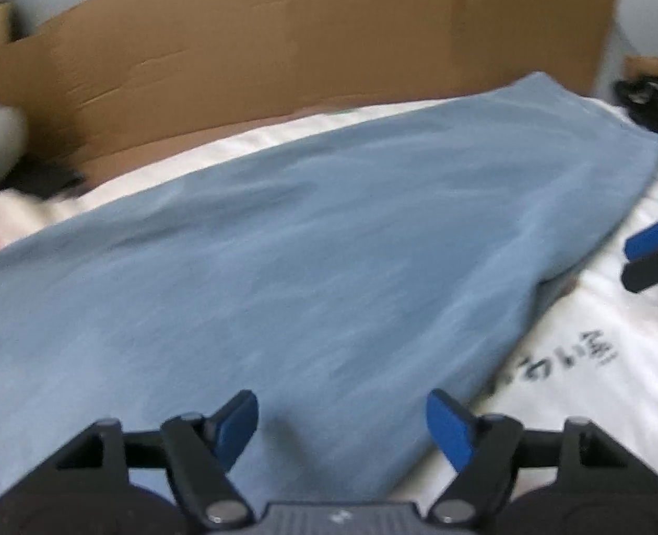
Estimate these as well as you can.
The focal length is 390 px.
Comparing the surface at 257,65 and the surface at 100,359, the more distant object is the surface at 257,65.
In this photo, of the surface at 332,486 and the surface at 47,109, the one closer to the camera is the surface at 332,486.
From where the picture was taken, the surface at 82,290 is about 207 mm away.
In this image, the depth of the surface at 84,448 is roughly 73 mm.
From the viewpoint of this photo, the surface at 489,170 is 282 mm away.
